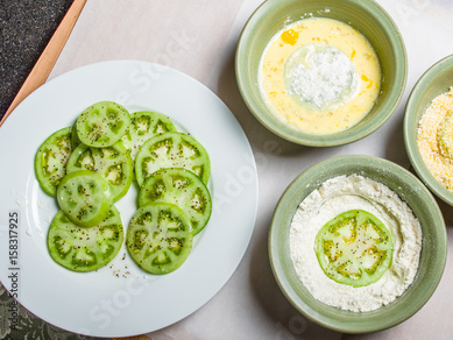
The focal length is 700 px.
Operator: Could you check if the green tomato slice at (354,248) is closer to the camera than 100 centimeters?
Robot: Yes.
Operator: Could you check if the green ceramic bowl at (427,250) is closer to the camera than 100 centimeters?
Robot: Yes.
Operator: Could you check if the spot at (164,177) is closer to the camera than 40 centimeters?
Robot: No.
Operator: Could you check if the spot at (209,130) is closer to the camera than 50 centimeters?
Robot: No.
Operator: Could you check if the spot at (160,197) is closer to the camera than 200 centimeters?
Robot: Yes.
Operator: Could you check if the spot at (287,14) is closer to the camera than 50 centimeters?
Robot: No.
